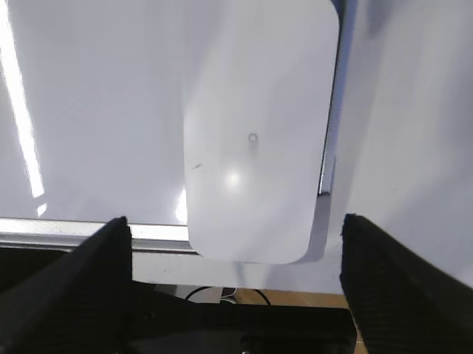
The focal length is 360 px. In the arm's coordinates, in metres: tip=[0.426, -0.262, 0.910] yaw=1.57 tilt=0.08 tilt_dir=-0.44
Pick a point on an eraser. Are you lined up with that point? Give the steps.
Eraser: at (259, 133)
Going straight down, the gripper lands at: (236, 165)
Gap right in the picture: about 0.010 m
Gap up in the picture: about 0.016 m
Picture right, in the arm's axes = (cos(yaw), sin(yaw)) = (cos(1.57), sin(1.57)) = (0.001, 1.000)
Picture up, in the arm's axes = (-sin(yaw), cos(yaw)) = (-1.000, 0.001)
Move = gap right * picture right + gap up * picture up = 0.010 * (0.001, 1.000) + 0.016 * (-1.000, 0.001) = (-0.016, 0.010) m
Goal = tip + move = (0.426, -0.262) + (-0.016, 0.010) = (0.410, -0.252) m
Length of the move = sqrt((-0.016)^2 + 0.010^2) = 0.019 m
Lined up (within 0.02 m)? 0.019 < 0.02, so yes
